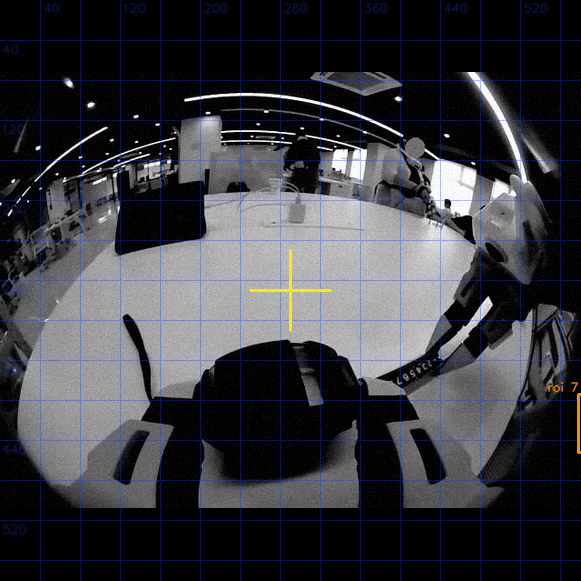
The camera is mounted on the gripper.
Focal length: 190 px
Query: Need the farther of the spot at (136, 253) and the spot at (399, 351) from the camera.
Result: the spot at (136, 253)
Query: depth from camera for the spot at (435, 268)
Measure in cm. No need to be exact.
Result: about 39 cm
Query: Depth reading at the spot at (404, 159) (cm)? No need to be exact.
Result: about 103 cm
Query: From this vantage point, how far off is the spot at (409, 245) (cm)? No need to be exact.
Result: about 50 cm
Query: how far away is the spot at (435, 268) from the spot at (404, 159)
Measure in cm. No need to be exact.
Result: about 130 cm
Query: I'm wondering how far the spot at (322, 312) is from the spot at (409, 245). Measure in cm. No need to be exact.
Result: about 46 cm
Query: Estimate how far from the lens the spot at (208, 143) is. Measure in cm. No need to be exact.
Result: about 346 cm
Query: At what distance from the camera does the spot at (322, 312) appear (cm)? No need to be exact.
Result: about 23 cm
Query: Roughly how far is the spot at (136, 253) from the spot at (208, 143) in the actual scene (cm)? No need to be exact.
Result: about 511 cm
